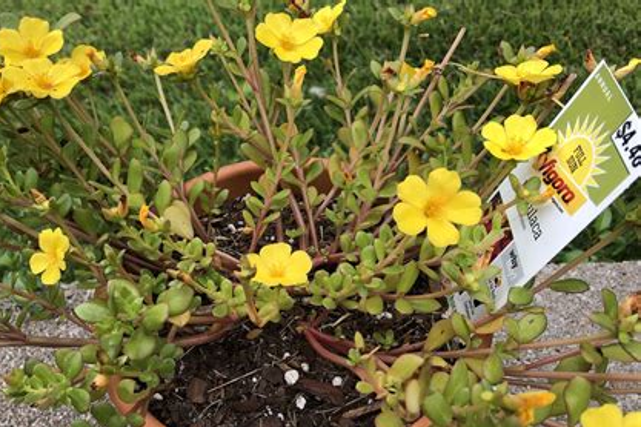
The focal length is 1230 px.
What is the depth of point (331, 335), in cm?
63.5
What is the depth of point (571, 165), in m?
0.55
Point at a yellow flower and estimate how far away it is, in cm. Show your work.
Position in the image: (435, 206)
Edge pixels: (397, 205), (480, 211)
Apparent size = sqrt((480 - 397)^2 + (211 - 205)^2) = 83 px
True size: about 3.7 cm
Depth = focal length * true size / apparent size = 1230 * 3.7 / 83 = 54.8 cm
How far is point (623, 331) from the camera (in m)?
0.52
